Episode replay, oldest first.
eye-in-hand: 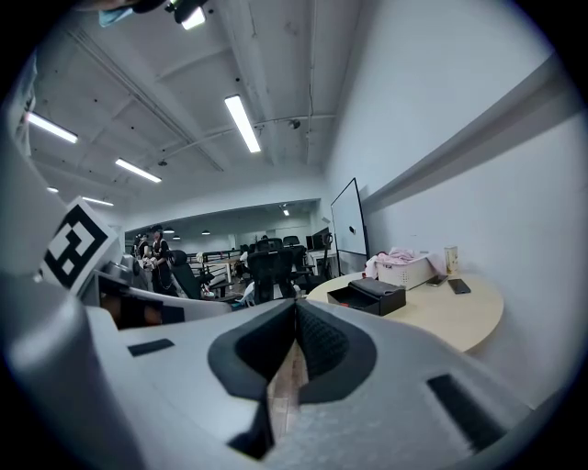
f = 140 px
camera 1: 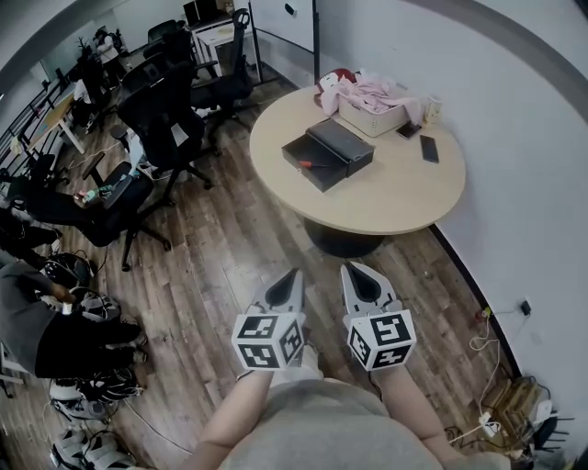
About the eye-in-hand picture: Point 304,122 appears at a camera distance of 2.15 m.
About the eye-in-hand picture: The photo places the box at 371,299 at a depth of 0.47 m.
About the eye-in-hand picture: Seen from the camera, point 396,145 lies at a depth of 0.83 m.
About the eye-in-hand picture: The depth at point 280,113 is 1.90 m.
